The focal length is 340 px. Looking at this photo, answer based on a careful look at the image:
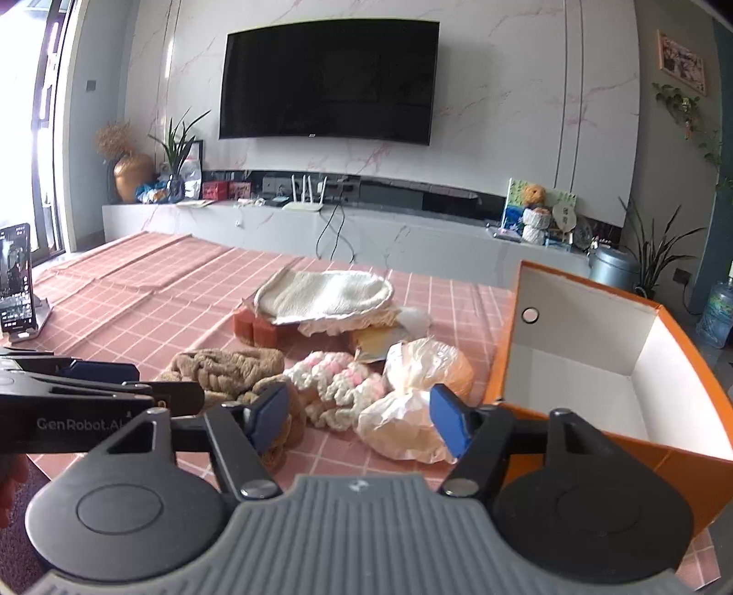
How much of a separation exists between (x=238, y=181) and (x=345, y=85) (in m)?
0.867

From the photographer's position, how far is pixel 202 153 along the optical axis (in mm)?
1856

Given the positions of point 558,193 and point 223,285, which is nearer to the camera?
point 223,285

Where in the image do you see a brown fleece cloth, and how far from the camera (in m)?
[228, 366], 0.256 m

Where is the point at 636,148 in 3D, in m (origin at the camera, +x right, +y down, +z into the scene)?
(1.509, -0.883, 1.273)

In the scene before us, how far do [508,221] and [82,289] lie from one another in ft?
5.776

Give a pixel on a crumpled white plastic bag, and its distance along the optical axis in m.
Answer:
(421, 370), 0.275 m

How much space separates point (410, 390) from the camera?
0.255 meters

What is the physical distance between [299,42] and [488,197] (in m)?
1.306

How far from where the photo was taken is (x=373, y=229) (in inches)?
62.14

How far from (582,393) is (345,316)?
28.7cm

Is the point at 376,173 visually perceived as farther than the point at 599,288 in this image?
Yes

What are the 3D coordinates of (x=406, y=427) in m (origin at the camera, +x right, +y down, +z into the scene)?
(0.032, 0.084, 0.232)

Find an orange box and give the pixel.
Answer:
[504, 356]

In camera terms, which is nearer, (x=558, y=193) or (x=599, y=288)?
(x=599, y=288)

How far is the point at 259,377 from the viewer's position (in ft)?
0.852

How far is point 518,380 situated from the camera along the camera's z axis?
1.161 ft

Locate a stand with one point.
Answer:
(39, 318)

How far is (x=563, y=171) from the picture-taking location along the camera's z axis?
1.462 meters

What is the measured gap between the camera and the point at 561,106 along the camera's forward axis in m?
1.321

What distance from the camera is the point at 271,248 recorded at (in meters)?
1.724
